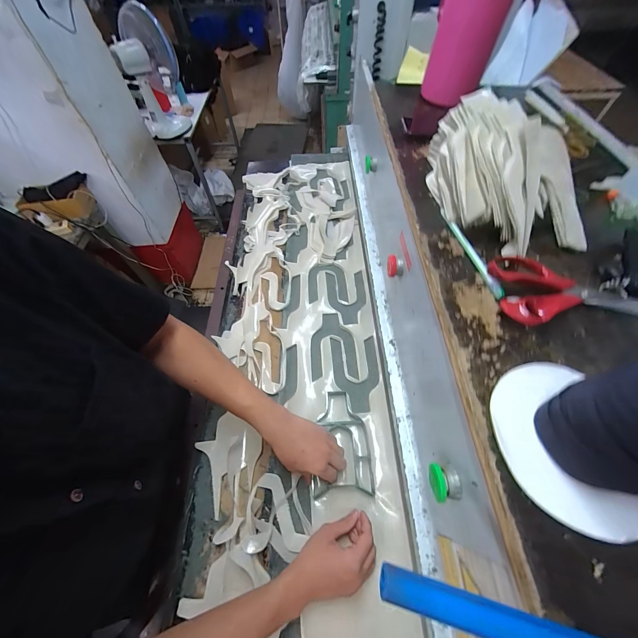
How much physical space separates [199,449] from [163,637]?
0.769ft

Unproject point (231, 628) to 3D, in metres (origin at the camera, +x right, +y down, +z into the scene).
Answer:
(-0.106, 0.377, 0.328)

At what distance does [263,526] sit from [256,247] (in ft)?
2.226

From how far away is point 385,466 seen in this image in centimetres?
49.7

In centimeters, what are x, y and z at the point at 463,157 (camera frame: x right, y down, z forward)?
(18.8, -20.9, 35.0)

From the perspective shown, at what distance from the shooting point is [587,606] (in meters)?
0.182

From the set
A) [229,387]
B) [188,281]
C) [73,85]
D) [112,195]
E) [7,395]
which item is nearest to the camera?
[7,395]

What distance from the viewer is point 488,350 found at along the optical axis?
0.283 m

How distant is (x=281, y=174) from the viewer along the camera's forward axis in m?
1.056

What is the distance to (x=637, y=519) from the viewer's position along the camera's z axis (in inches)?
8.08

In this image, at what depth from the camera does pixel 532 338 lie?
0.292 meters

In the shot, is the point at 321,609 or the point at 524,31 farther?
the point at 524,31

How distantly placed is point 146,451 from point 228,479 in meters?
0.220

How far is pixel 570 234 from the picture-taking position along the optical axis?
13.92 inches

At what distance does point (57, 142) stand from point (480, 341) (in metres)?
1.865

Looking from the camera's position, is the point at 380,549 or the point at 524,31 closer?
the point at 380,549

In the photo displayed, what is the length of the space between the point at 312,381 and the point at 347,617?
1.173 feet

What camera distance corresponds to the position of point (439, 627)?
328 millimetres

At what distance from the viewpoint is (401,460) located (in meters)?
0.427

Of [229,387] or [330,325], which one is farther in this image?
[330,325]

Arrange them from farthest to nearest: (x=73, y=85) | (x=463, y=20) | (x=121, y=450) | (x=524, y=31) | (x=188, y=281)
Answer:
1. (x=188, y=281)
2. (x=73, y=85)
3. (x=524, y=31)
4. (x=463, y=20)
5. (x=121, y=450)

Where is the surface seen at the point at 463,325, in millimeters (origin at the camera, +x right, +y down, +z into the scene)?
(160, 7, 299)

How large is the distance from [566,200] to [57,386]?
1.904ft
